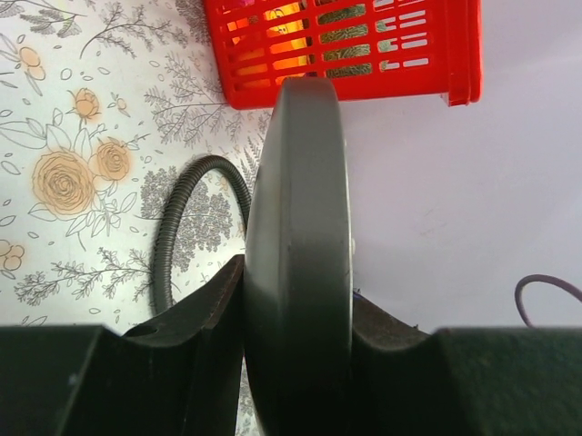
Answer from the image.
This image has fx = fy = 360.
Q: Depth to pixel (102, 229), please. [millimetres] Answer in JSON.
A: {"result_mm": 235}
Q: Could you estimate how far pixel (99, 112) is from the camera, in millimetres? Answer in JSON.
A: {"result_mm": 238}
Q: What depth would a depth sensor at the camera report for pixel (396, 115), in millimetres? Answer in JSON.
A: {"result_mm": 851}
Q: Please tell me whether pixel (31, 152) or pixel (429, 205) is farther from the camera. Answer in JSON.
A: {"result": "pixel (429, 205)"}
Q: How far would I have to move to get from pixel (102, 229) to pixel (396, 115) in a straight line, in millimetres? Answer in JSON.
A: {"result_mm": 774}
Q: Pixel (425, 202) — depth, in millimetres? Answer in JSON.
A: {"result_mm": 862}
